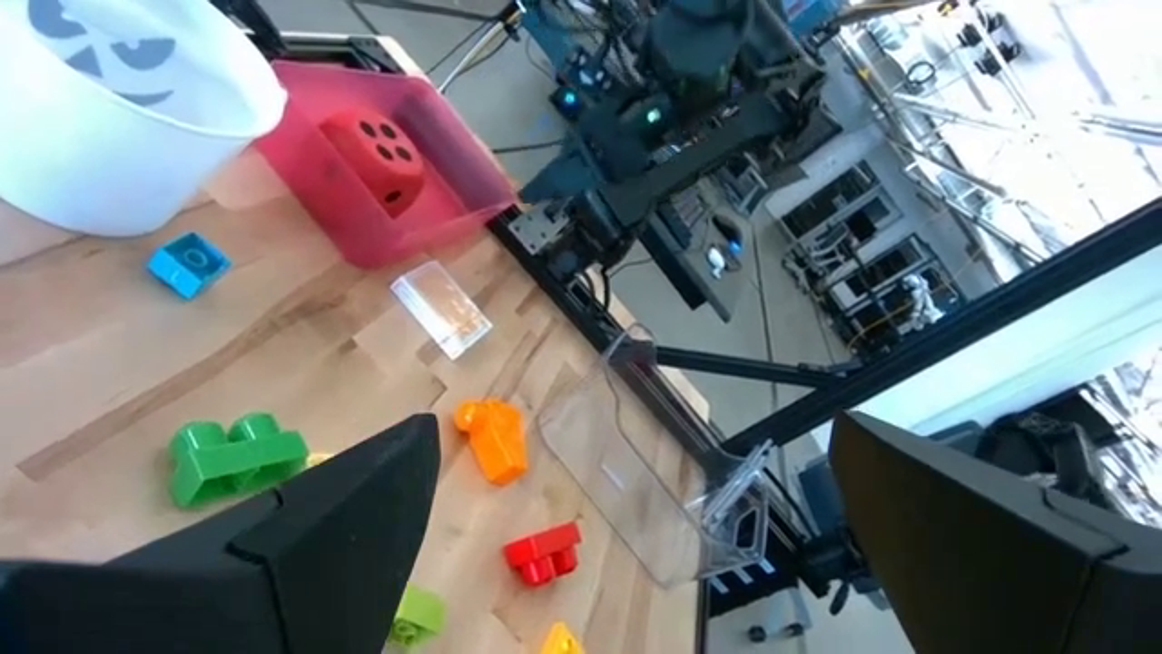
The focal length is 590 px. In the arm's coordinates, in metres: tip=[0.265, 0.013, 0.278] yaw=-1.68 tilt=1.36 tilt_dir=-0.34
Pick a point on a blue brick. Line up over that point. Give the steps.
Blue brick: pixel (187, 264)
Going straight down, the gripper lands: below the image
Error right in the image ≈ -0.103 m
Error up in the image ≈ 0.248 m
Image right, in the arm's axes = (cos(yaw), sin(yaw)) = (cos(-1.68), sin(-1.68)) = (-0.109, -0.994)
Image up, in the arm's axes = (-sin(yaw), cos(yaw)) = (0.994, -0.109)
Move = error right * image right + error up * image up = -0.103 * (-0.109, -0.994) + 0.248 * (0.994, -0.109) = (0.258, 0.075) m
Target = tip + move = (0.265, 0.013) + (0.258, 0.075) = (0.523, 0.088) m
Distance to move = sqrt(0.258^2 + 0.075^2) = 0.269 m
Already lined up (within 0.02 m)? 0.269 >= 0.02, so no
